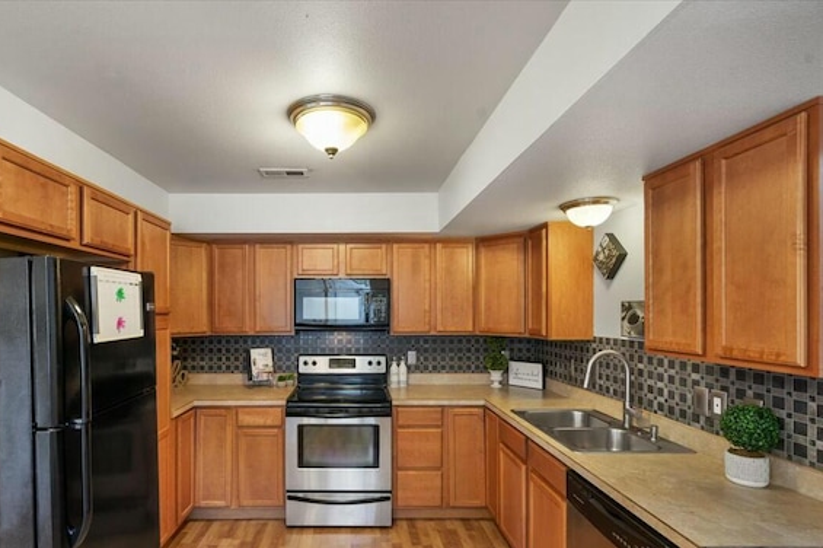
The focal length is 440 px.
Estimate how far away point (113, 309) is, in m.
1.755
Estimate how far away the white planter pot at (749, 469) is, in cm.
158.0
